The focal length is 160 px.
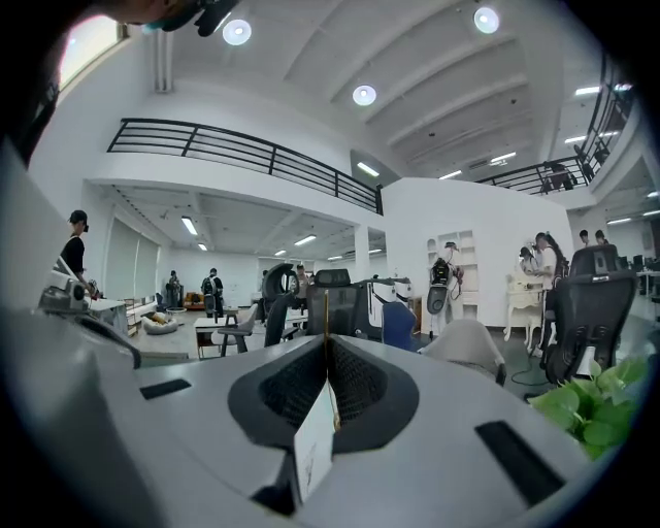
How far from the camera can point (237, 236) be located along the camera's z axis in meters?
4.512

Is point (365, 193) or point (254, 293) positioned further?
point (254, 293)

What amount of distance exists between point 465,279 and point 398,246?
5.202 ft

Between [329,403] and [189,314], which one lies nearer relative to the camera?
[329,403]

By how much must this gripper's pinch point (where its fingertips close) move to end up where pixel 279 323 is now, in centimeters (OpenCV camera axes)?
(-18.8, 18.5, 44.9)

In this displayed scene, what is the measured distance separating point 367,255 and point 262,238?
3421 millimetres

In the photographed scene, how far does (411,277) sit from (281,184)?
121.21 inches

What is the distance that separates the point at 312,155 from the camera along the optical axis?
3.146 meters

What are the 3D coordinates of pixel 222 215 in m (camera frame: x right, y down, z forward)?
(-2.490, -1.056, 3.061)

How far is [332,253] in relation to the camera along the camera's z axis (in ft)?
20.864

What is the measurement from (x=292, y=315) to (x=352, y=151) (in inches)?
191.31

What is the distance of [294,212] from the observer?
3.008 meters

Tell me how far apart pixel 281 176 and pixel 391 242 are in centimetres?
283.2

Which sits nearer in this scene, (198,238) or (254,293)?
(198,238)

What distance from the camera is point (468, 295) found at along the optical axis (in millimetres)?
2145

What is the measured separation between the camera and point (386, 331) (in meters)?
1.346

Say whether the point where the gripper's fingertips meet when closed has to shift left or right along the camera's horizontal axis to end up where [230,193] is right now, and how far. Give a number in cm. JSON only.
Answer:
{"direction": "left", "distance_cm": 149.6}

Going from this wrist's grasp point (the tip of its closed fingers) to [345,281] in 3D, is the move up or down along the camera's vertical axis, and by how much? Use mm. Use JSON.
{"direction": "down", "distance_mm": 126}

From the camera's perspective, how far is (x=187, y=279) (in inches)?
189.64

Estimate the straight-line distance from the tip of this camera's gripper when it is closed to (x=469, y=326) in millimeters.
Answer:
1104

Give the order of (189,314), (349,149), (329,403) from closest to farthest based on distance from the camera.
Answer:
(329,403)
(349,149)
(189,314)

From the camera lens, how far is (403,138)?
4319mm

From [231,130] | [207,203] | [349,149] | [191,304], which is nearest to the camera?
[231,130]

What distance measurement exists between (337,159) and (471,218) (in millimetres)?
3294

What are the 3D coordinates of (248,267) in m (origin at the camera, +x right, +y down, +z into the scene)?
(-3.528, 0.276, 6.146)

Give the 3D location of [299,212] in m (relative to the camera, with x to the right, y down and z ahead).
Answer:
(-0.618, -0.945, 2.942)

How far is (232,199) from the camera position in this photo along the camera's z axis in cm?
252.0
